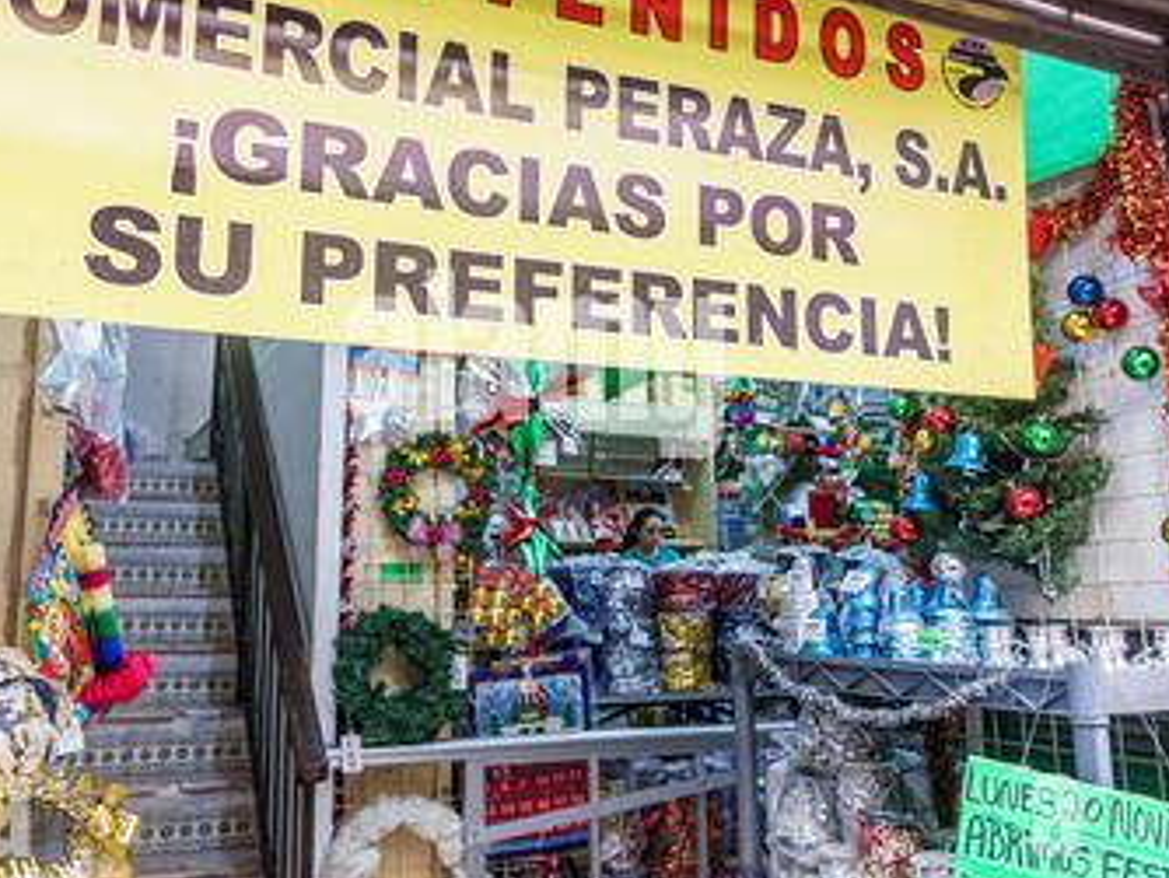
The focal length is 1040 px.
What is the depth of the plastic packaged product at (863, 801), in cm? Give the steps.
Edge pixels: (851, 761), (854, 842)
Physical span ≈ 20.9 cm
Span in pixels = √((854 − 851)² + (842 − 761)²) = 81 px
Distance from the camera = focal length × physical span ÷ span in pixels = 1040 × 20.9 ÷ 81 = 268.3 cm
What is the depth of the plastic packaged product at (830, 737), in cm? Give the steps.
Edge pixels: (790, 741), (883, 741)
Physical span ≈ 24.6 cm
Span in pixels = 883 − 790 = 93 px
Distance from the camera = focal length × physical span ÷ span in pixels = 1040 × 24.6 ÷ 93 = 275.1 cm
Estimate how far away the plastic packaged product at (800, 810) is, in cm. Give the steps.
Edge pixels: (796, 771), (796, 846)
Physical span ≈ 20.1 cm
Span in pixels = 846 − 771 = 75 px
Distance from the camera = focal length × physical span ÷ span in pixels = 1040 × 20.1 ÷ 75 = 278.7 cm
